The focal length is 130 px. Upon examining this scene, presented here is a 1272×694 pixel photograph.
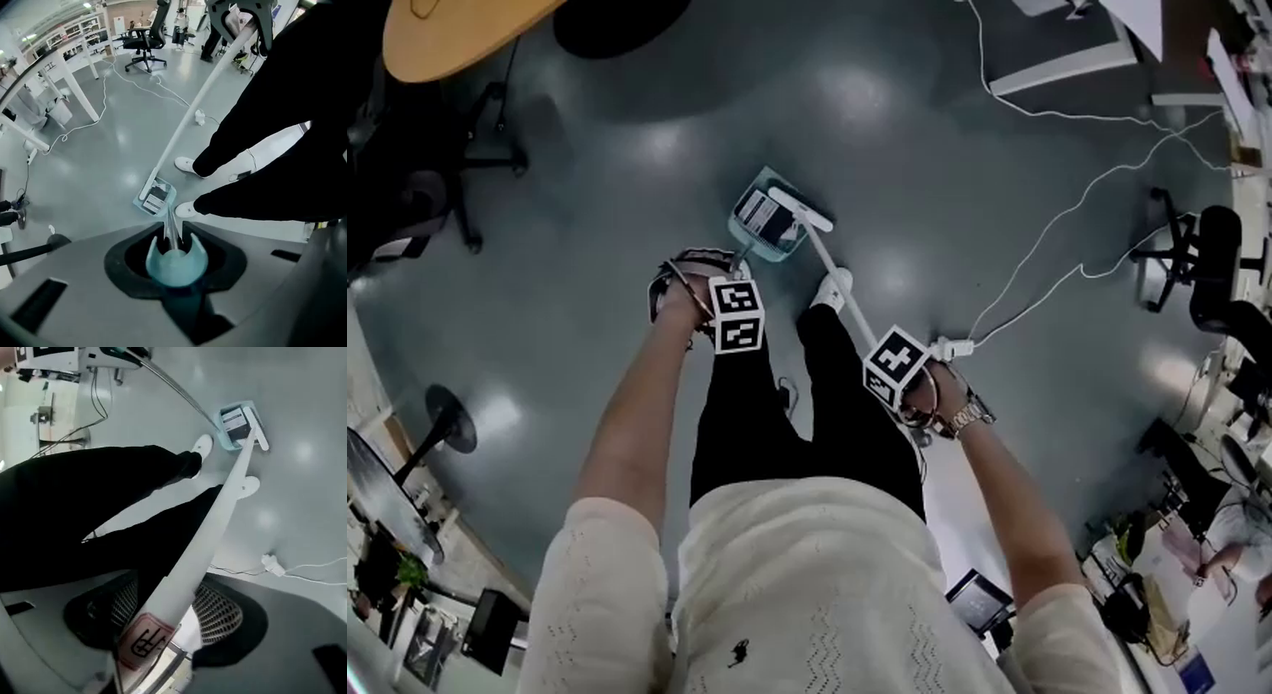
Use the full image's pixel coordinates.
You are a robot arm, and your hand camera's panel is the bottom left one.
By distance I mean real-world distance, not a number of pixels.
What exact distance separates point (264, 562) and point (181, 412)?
1.127 meters

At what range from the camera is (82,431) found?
4.798 ft

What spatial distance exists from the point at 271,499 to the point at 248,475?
185 millimetres

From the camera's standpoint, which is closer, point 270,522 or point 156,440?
point 270,522

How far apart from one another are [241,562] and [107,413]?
6.547 ft

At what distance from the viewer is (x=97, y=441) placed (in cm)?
133.5

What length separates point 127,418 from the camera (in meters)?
0.958

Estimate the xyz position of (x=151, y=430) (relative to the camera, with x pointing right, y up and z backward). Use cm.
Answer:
(-17.0, 73.0, -87.3)

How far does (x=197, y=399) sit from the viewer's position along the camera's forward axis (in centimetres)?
60.7

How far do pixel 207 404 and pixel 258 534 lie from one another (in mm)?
870

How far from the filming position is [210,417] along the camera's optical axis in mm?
624

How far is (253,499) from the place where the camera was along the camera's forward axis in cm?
67.7

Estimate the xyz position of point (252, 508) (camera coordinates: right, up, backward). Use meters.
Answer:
(0.469, 0.063, -0.701)

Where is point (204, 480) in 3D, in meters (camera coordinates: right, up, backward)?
(0.208, 0.258, -0.803)

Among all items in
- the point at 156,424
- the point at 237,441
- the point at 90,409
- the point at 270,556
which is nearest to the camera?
the point at 237,441

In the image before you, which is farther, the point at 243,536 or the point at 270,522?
the point at 243,536

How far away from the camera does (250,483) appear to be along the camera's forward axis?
638 millimetres

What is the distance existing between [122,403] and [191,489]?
114.5 centimetres

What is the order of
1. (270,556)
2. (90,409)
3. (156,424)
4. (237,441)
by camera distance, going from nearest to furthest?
(237,441) → (270,556) → (156,424) → (90,409)

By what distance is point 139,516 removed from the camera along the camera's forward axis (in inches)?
50.94

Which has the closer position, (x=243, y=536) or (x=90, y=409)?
(x=243, y=536)

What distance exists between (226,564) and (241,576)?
0.467ft

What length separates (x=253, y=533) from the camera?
0.741m
